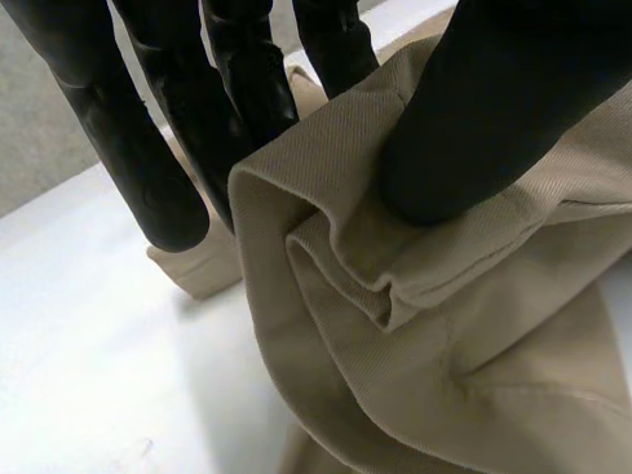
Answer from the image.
Along the camera's viewing axis, point 368,3 is 77.6 cm out.
The estimated distance from point 20,63 to point 65,180 is 15.5 cm.
Of point 288,41 and point 93,177, the camera is closer to point 93,177.
In this image, the depth of point 4,155 is roughly 65.5 cm.
